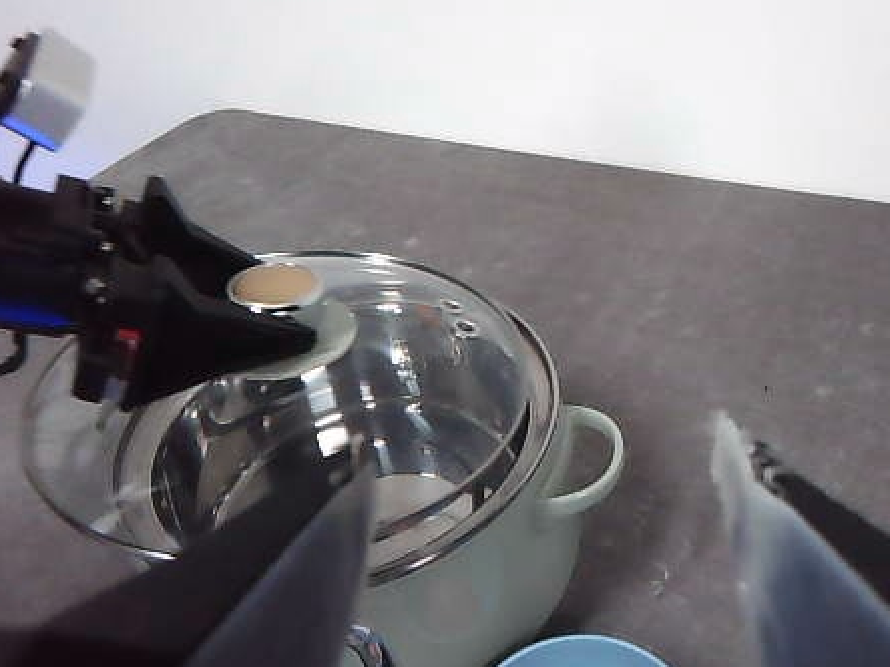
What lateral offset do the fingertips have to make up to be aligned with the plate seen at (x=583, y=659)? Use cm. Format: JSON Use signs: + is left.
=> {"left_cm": -1.6}
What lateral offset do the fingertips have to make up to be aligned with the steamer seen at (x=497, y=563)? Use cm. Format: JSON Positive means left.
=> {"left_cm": 2.6}
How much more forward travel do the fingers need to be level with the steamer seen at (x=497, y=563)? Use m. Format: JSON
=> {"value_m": 0.241}
